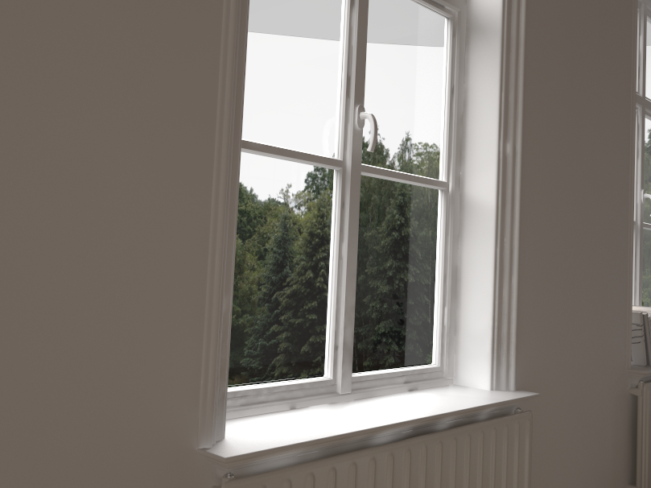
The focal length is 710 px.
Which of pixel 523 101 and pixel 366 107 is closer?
pixel 366 107

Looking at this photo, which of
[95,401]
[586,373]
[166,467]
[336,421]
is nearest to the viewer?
[95,401]

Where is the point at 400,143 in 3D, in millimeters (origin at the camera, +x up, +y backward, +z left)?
(313, -2214, -234)

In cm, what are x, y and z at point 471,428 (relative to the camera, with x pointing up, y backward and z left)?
(-51, -200, -41)

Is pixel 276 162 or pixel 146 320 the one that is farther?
pixel 276 162

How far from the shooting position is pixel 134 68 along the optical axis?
1.32 m

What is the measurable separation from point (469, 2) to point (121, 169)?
1.56 metres

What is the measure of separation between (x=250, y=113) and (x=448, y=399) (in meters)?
1.00

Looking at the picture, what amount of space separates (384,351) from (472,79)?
0.96 m

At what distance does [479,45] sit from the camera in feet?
7.78

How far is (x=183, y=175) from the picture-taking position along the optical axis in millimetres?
1395

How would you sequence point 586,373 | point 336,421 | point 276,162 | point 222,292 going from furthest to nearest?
point 586,373
point 276,162
point 336,421
point 222,292

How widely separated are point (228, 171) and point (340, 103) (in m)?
0.63

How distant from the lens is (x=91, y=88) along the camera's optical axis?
4.12 feet

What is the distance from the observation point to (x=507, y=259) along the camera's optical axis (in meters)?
2.30

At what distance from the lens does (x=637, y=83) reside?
357 cm

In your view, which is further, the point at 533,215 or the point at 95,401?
the point at 533,215

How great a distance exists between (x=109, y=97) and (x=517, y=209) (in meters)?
1.45

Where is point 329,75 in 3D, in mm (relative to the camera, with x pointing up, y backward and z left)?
(472, -1984, -11)

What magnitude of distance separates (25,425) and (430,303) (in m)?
1.42

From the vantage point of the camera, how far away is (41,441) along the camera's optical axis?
47.5 inches

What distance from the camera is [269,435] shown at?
156 centimetres

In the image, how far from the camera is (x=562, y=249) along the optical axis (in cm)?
256
